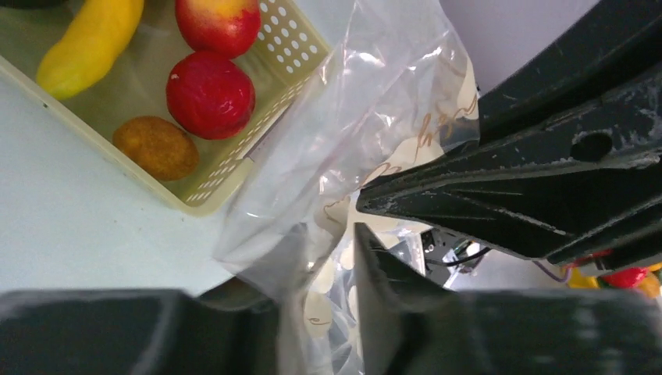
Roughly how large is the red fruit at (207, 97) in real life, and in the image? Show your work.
Actual size ≈ 6.7 cm
Opposite edges: (184, 127), (235, 64)
Apparent size = √((235 − 184)² + (127 − 64)²) = 81 px
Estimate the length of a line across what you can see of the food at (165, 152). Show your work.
Actual size ≈ 5.9 cm
Opposite edges: (127, 122), (191, 172)
Apparent size = √((191 − 127)² + (172 − 122)²) = 81 px
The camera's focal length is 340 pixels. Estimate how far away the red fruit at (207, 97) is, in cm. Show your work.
Depth = focal length × actual size / apparent size = 340 × 6.7 / 81 = 28.1 cm
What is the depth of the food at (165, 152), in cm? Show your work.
Depth = focal length × actual size / apparent size = 340 × 5.9 / 81 = 24.8 cm
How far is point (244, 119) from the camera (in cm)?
29.8
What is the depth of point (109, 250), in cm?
27.2
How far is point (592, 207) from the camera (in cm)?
11.2
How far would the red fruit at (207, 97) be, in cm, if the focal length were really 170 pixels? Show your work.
Depth = focal length × actual size / apparent size = 170 × 6.7 / 81 = 14.1 cm
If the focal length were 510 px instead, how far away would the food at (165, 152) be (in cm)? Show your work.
Depth = focal length × actual size / apparent size = 510 × 5.9 / 81 = 37.1 cm
